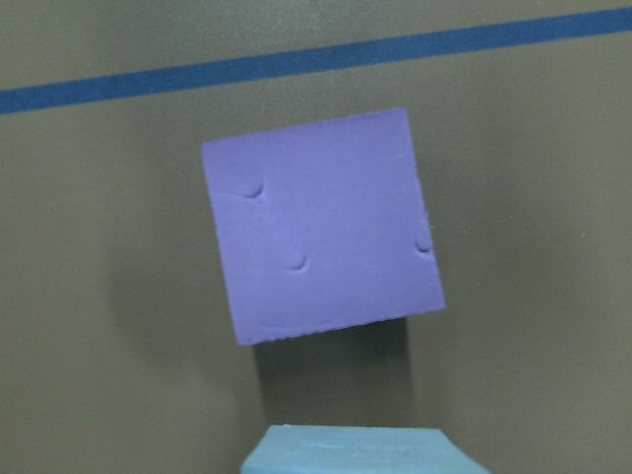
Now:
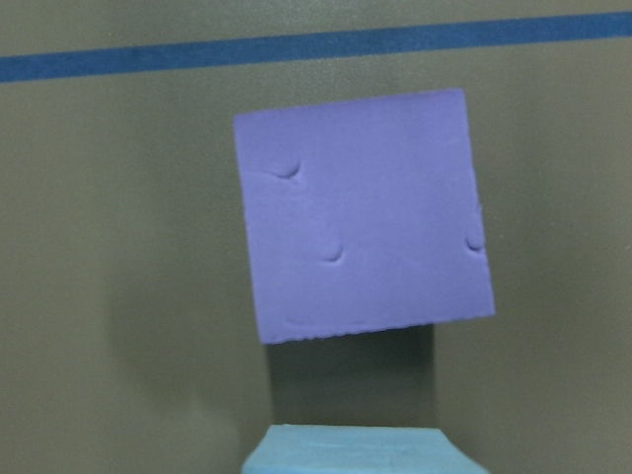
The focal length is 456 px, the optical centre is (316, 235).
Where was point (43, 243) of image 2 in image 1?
[41, 263]
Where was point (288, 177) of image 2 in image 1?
[254, 196]
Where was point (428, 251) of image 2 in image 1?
[382, 255]
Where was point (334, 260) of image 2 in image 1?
[299, 268]
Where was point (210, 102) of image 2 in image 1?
[187, 123]
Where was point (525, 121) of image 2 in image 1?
[480, 124]
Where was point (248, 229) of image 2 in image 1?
[220, 245]
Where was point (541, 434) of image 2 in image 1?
[510, 412]
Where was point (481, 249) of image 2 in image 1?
[430, 251]
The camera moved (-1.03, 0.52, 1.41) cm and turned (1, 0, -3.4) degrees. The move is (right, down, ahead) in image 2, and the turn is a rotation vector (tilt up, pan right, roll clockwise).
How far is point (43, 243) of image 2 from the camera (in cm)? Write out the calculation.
Same point in image 1: (41, 263)
Lens distortion: small
Without the rotation = (41, 263) rotated by (-1, 0, 3.4) degrees = (39, 255)
Shift in y = 255 − 243 = 12 px
Pixels from centre = 255 − 235 = 20 px
Depth = (focal length × move down − pixels from centre × move ahead) / shift = (456 × 0.52 − 20 × 1.41) / 12 = (237.12 − 28.2) / 12 = 208.92 / 12 = 17.4 cm
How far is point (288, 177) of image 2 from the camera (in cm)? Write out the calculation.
Same point in image 1: (254, 196)
Lens distortion: small
Without the rotation = (254, 196) rotated by (-1, 0, 3.4) degrees = (256, 200)
Shift in x = 256 − 288 = -32 px
Pixels from centre = 256 − 316 = -60 px
Depth = (focal length × move right − pixels from centre × move ahead) / shift = (456 × (-1.03) − (-60) × 1.41) / (-32) = (-469.68 − (-84.6)) / (-32) = -385.08 / (-32) = 12.0 cm
